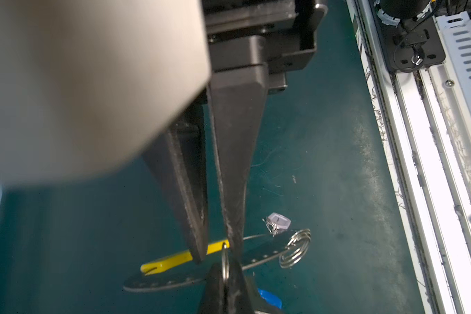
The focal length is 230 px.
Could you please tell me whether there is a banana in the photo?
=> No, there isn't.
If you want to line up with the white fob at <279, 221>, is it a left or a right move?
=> Right, judging by the image.
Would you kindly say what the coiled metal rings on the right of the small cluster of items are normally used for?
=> Rings like these are normally used to hold keys or small tags together.
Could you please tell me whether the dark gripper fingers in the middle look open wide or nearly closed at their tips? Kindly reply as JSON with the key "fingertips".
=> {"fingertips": "nearly closed"}
